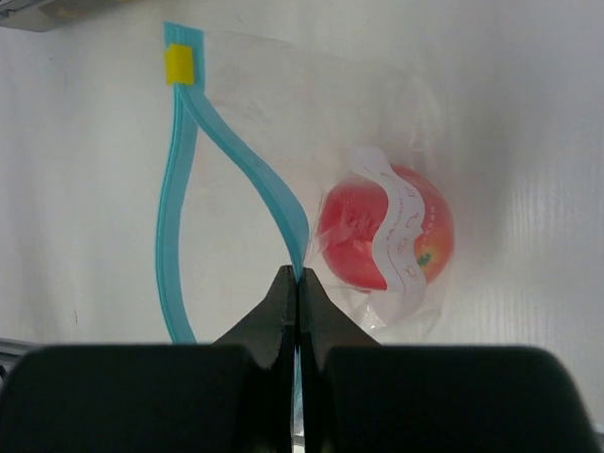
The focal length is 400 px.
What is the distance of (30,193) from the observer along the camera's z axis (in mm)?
486

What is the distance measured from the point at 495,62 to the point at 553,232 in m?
0.12

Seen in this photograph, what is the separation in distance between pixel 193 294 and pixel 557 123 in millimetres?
334

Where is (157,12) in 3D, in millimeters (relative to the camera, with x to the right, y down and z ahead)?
(-134, -198, 363)

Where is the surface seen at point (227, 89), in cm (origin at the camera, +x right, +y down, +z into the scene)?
(-6.4, -11.8, 34.2)

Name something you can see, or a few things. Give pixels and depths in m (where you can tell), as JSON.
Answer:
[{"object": "wavy white label", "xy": [398, 226], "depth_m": 0.216}, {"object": "teal zipper", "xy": [170, 231]}]

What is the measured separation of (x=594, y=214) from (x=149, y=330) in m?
0.41

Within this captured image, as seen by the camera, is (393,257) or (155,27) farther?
(155,27)

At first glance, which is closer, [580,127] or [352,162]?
[580,127]

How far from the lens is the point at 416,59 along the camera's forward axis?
274 mm

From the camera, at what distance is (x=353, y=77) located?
11.58 inches

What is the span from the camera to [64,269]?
479mm

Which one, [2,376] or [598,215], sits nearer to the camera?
[598,215]

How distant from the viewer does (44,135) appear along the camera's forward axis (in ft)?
1.51

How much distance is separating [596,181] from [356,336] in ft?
0.77

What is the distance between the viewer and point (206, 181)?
14.43 inches

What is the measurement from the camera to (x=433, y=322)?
0.29 metres

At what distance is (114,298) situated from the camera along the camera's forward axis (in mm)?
447
